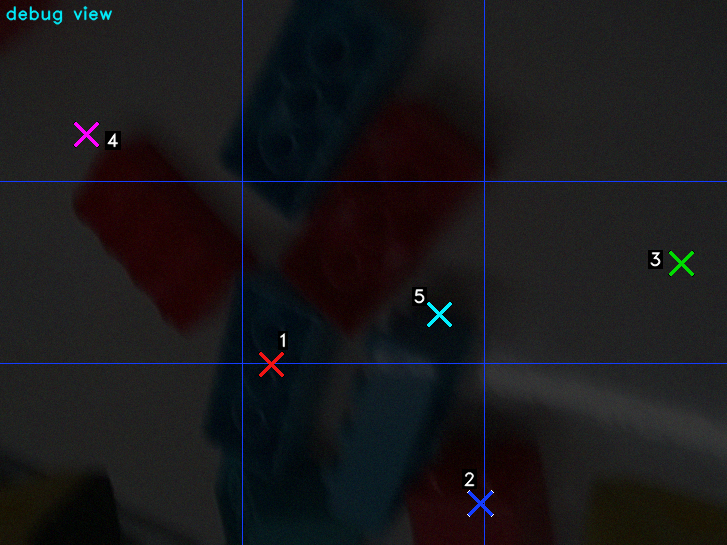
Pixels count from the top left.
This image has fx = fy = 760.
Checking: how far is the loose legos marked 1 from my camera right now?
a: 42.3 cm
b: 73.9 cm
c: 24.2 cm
c
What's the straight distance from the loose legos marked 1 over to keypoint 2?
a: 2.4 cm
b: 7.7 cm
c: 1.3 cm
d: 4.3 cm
b
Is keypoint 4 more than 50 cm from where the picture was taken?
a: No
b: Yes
a
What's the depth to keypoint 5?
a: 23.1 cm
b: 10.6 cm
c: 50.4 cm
a
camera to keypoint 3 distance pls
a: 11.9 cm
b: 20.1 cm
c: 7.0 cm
b
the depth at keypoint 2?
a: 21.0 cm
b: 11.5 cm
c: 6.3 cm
a
